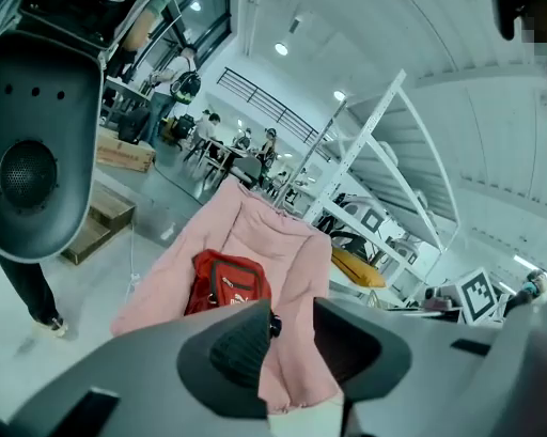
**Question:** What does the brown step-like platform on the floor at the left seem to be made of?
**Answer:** It seems to be made of wood.

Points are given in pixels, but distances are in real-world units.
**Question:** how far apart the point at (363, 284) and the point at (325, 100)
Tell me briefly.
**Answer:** Just about 6.72 m.

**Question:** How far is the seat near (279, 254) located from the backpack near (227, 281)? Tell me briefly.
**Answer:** Just about 0.30 m.

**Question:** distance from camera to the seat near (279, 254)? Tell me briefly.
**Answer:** About 0.74 m from the camera.

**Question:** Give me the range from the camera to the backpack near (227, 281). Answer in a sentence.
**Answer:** The backpack near (227, 281) sits about 0.50 m away.

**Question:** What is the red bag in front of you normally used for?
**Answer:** Carrying belongings

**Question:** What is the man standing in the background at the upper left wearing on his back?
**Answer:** He has a dark backpack on his back.

